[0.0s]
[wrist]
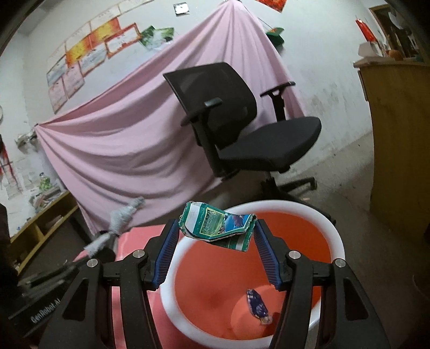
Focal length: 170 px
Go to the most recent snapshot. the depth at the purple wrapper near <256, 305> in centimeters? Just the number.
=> 33.5
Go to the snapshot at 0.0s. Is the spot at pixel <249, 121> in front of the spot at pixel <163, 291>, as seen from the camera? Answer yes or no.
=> No.
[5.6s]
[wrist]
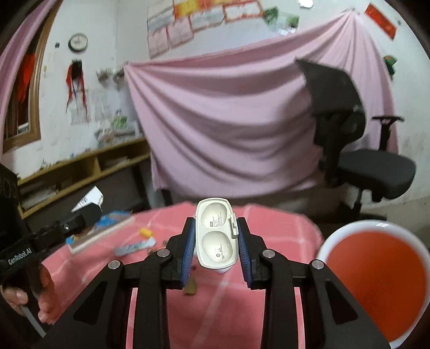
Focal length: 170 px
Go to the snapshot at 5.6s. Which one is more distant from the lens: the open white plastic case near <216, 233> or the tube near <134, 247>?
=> tube
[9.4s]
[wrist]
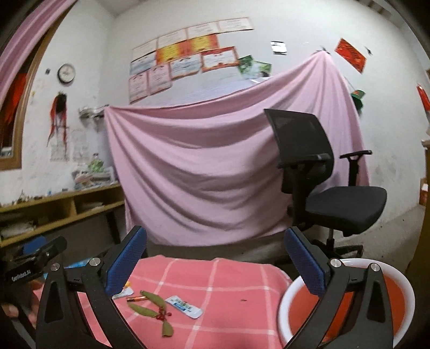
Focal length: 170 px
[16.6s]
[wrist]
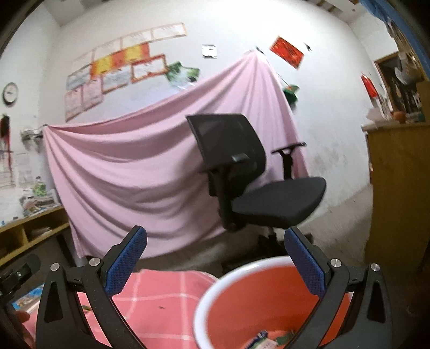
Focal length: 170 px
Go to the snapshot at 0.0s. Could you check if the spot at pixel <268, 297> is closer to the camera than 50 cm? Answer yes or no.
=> Yes.
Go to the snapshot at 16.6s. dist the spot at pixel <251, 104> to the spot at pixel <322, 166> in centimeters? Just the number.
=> 81.4
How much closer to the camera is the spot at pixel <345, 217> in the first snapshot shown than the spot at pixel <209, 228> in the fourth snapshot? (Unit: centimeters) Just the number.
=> 36.0
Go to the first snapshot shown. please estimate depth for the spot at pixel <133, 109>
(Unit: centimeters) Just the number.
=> 87.7
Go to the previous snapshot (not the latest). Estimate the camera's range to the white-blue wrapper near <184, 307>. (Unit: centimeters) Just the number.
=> 20.5
